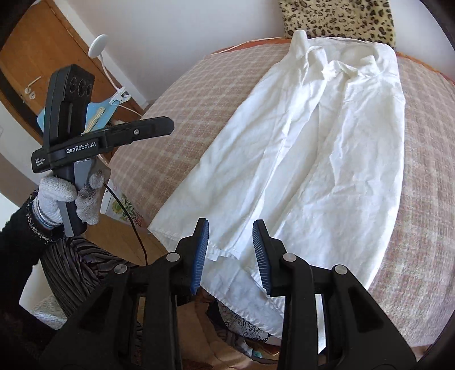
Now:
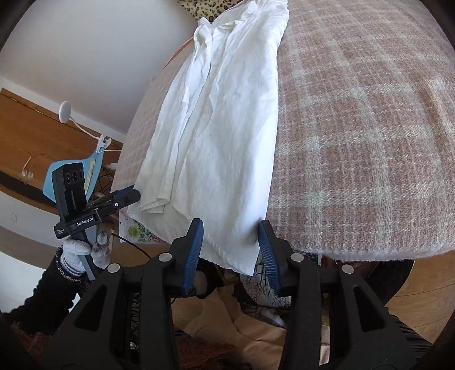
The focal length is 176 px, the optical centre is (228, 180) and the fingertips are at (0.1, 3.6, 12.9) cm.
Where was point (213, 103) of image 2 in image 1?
[335, 173]
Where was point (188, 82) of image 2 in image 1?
[292, 110]
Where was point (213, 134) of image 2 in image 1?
[330, 215]
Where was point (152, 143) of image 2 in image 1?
[212, 152]
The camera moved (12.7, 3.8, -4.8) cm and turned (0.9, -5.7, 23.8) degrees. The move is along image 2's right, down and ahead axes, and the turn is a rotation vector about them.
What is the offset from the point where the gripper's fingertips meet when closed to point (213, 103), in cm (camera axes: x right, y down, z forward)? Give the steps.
In image 1: (335, 173)
Lens distortion: too large to triangulate
Depth ≈ 19.4 cm
Right of the camera ≈ -1.7 cm
Down from the camera ≈ -9.0 cm
From the fingertips = (right, down, depth) - fingertips = (-1.7, -9.0, 19.4) - (0.1, 3.6, 12.9) = (-1.8, -12.6, 6.5) cm
Between the fingers? no
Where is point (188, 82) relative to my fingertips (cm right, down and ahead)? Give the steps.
In image 1: (292, 110)
Lens distortion: too large to triangulate
Depth ≈ 26.8 cm
Right of the camera ≈ -7.0 cm
Down from the camera ≈ -16.9 cm
From the fingertips = (right, down, depth) - fingertips = (-7.0, -16.9, 26.8) - (0.1, 3.6, 12.9) = (-7.1, -20.5, 13.9) cm
Between the fingers? no
